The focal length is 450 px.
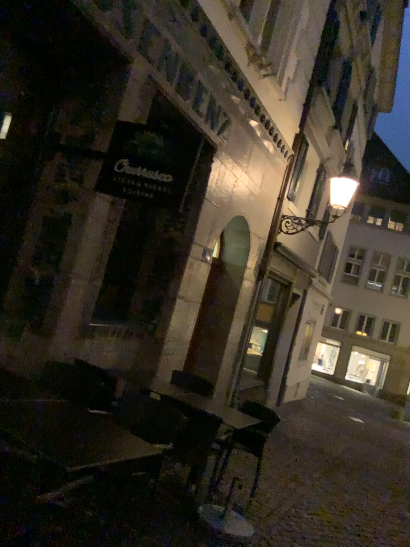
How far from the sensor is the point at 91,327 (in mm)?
4469

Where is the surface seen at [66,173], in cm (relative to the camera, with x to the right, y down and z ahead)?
(-116, -79, 379)

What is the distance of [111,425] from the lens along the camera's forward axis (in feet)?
7.75

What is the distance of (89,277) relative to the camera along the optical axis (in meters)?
3.89

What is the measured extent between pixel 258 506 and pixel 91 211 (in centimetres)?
294

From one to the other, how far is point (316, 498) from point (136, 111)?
4185 mm

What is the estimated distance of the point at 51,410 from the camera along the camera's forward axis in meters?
2.29

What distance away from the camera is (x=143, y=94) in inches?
157

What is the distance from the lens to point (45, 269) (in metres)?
3.69

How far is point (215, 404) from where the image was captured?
4.23 m

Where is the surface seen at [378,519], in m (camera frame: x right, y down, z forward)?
(1.75, 2.53, 4.53)

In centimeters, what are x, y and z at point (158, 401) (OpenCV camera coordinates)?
(-32, 94, 315)

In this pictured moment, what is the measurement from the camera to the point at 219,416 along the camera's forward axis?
3.86 metres

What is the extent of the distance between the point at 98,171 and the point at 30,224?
2.55ft

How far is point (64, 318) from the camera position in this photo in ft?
12.3
